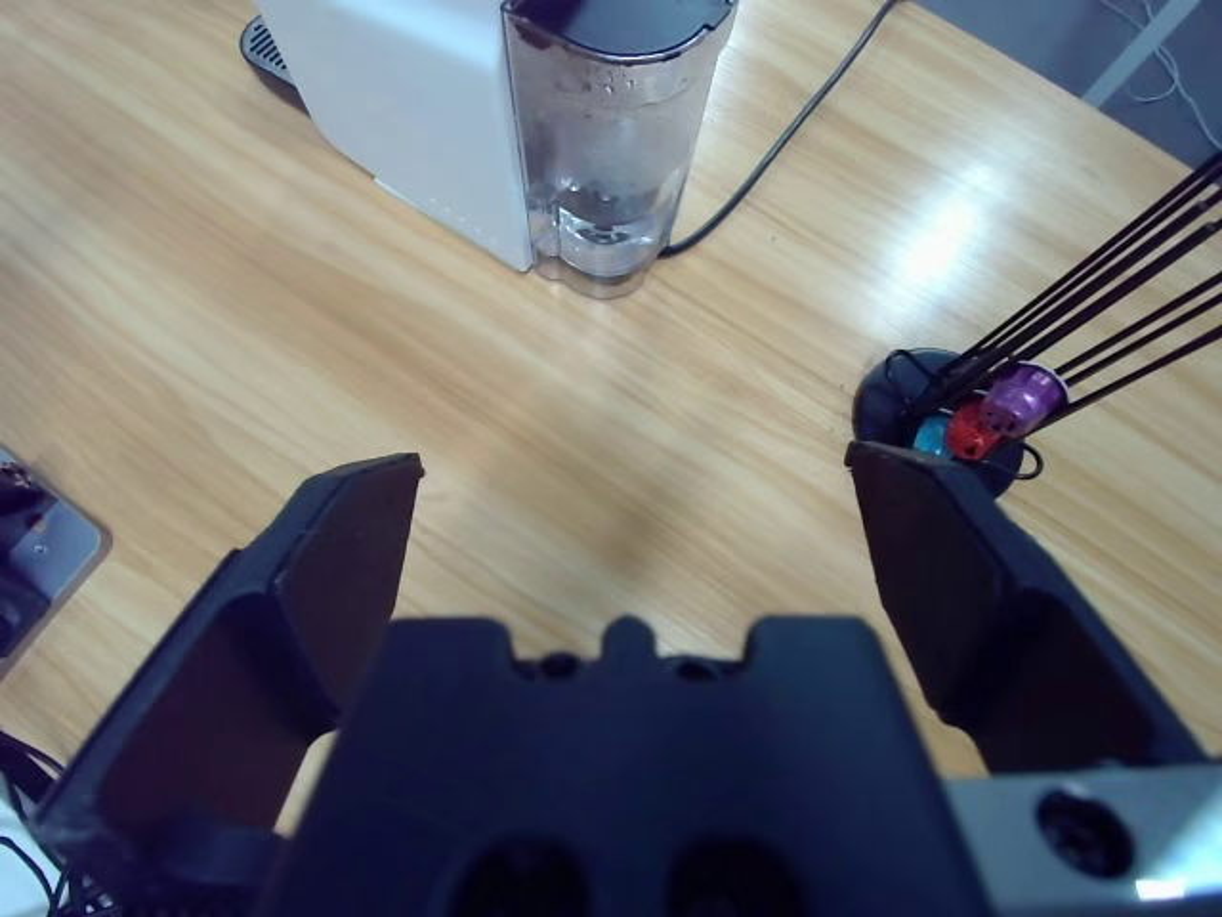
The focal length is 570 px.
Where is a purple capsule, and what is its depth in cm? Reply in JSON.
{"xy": [1020, 400], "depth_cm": 26.7}
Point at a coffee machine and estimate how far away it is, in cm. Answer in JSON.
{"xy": [531, 123], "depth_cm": 26.5}
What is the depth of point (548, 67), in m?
0.232
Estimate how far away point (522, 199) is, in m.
0.316
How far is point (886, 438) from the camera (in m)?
0.360
